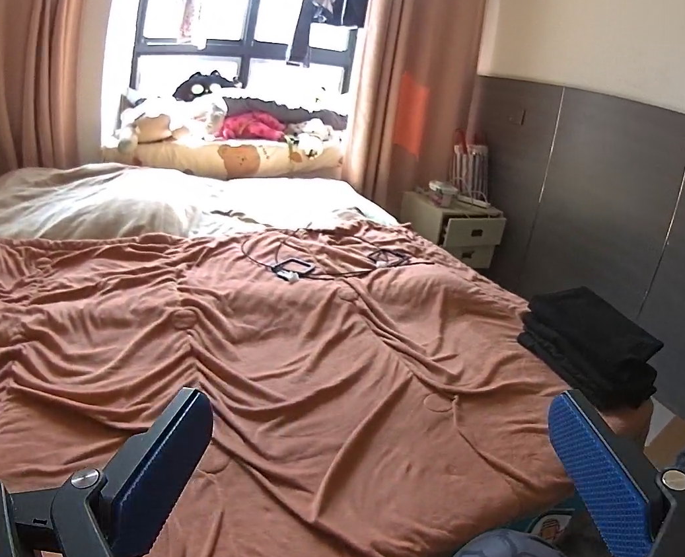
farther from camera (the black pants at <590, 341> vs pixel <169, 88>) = pixel <169, 88>
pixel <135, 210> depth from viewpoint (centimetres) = 109.5
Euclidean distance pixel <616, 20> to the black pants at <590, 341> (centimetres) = 154.7
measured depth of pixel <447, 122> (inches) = 79.8
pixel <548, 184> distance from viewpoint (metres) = 1.721
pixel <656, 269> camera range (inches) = 49.0
